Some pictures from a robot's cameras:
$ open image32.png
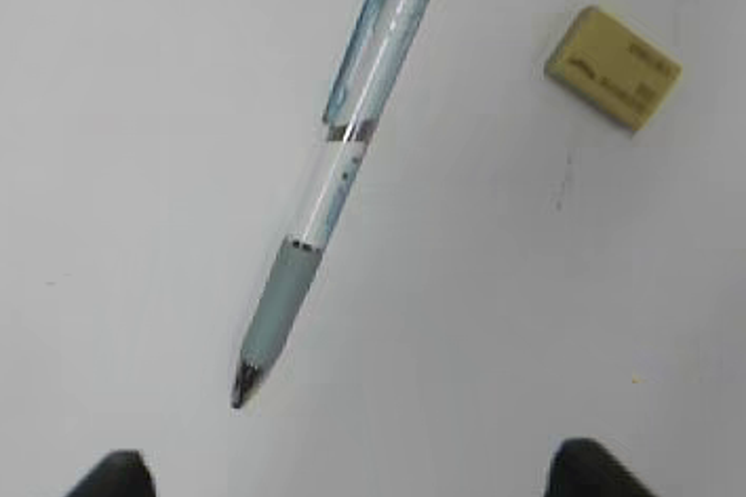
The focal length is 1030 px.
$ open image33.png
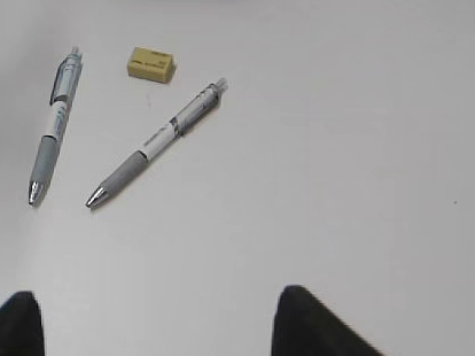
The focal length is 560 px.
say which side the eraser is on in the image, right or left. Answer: Left.
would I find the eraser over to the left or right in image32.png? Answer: Right.
